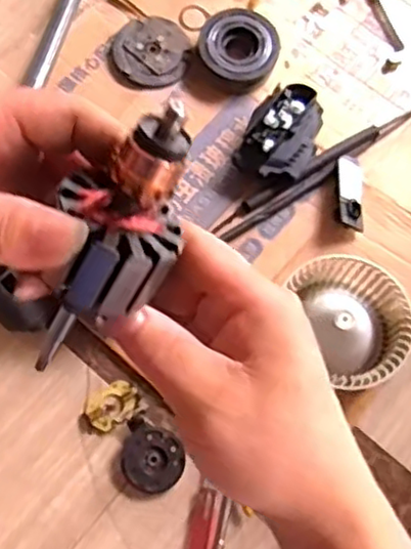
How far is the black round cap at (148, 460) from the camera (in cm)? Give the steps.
Opposite edges: (141, 416), (141, 493)
Actual size ≈ 8.6 cm
Size in the image = 493 − 416 = 77 px
Focal length ≈ 670 px
Depth = focal length × actual size / size in the image = 670 × 8.6 / 77 = 74.8 cm
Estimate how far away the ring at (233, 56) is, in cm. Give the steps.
Opposite edges: (238, 7), (238, 93)
Actual size ≈ 11.3 cm
Size in the image = 93 − 7 = 86 px
Depth = focal length × actual size / size in the image = 670 × 11.3 / 86 = 88.0 cm
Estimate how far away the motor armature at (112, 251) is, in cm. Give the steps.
Opposite edges: (180, 102), (38, 370)
Actual size ≈ 10.9 cm
Size in the image = √((180 − 38)² + (370 − 102)²) = 303 px
Depth = focal length × actual size / size in the image = 670 × 10.9 / 303 = 24.1 cm
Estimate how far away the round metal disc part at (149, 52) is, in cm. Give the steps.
Opposite edges: (108, 49), (189, 49)
Actual size ≈ 10.9 cm
Size in the image = 189 − 108 = 81 px
Depth = focal length × actual size / size in the image = 670 × 10.9 / 81 = 90.2 cm
